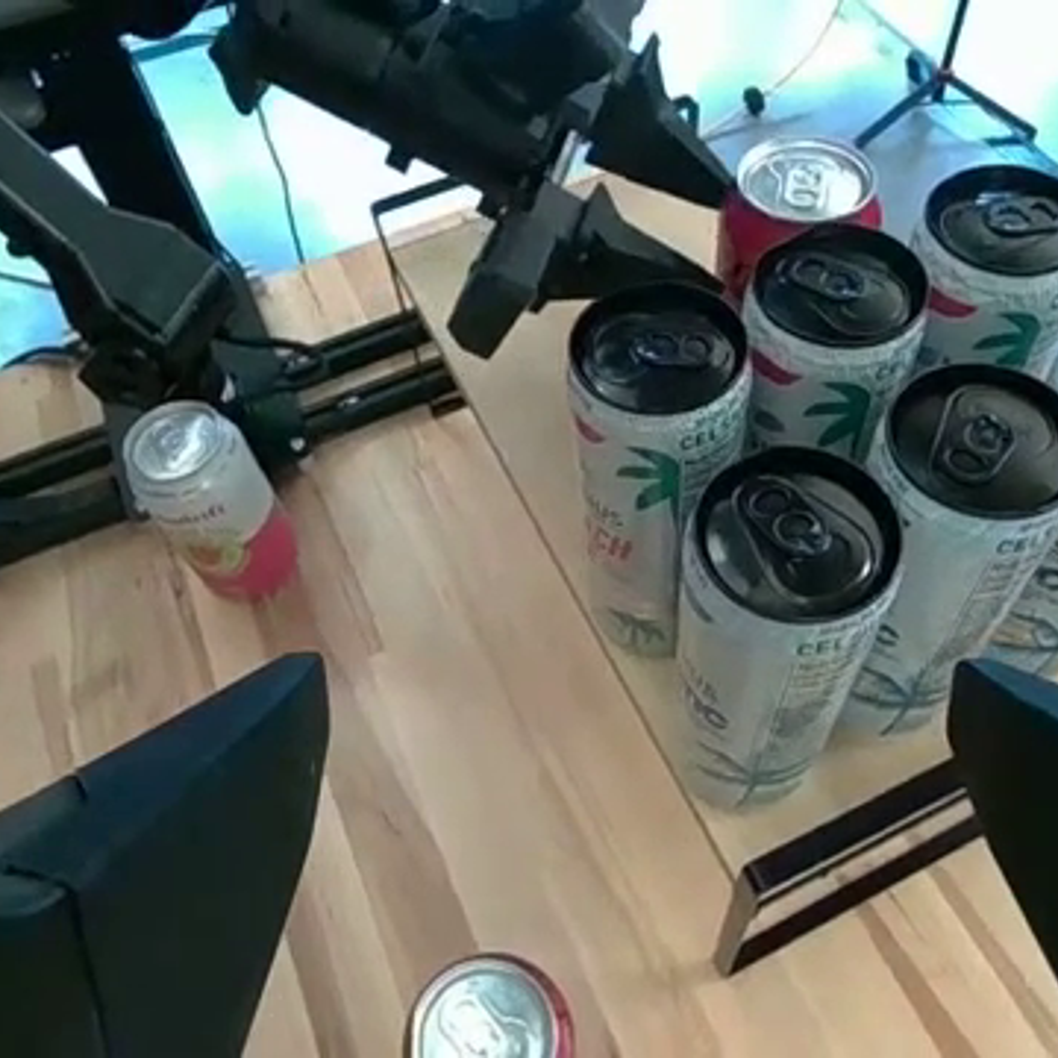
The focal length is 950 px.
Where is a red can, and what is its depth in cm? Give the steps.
Position in the image: (806, 177)
Edge pixels: (717, 239), (868, 159)
Size in pixels = √((868 − 717)² + (239 − 159)²) = 171 px
True size ≈ 6.9 cm
Depth = focal length × true size / size in pixels = 950 × 6.9 / 171 = 38.3 cm
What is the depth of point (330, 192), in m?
2.173
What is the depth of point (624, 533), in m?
0.326
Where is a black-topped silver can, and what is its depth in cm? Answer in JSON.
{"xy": [1009, 230], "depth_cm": 30.4}
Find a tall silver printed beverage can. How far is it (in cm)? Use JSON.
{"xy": [656, 339], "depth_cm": 29.2}
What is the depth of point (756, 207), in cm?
36.9
